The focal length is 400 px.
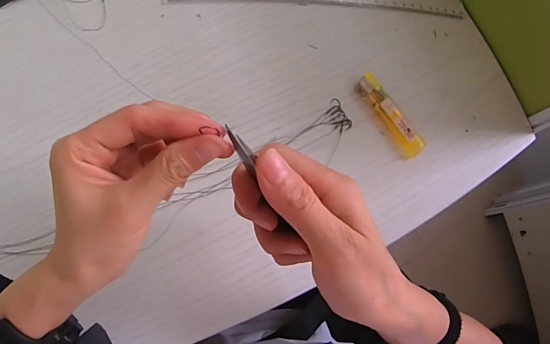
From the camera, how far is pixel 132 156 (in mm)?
213

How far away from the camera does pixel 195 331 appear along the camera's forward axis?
0.965 feet

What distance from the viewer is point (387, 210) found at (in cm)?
32.7

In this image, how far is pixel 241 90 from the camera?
330 mm

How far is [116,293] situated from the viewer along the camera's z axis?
0.291 metres

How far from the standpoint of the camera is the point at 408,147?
33.0 centimetres

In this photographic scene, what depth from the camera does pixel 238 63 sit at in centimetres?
33.4

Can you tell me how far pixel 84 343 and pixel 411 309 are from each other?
0.210 m

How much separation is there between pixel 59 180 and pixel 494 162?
0.365 metres

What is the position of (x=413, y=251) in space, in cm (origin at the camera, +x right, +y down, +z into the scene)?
(42.2, 23.5, 113.7)

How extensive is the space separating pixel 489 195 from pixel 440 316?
3.626 feet

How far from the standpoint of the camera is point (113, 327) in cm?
28.7

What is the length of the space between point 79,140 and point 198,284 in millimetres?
167

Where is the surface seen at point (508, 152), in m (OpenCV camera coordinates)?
(0.239, -0.016, 0.354)

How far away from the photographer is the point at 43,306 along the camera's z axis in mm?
194

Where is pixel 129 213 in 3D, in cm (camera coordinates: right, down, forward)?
(-6.8, 2.0, 18.0)
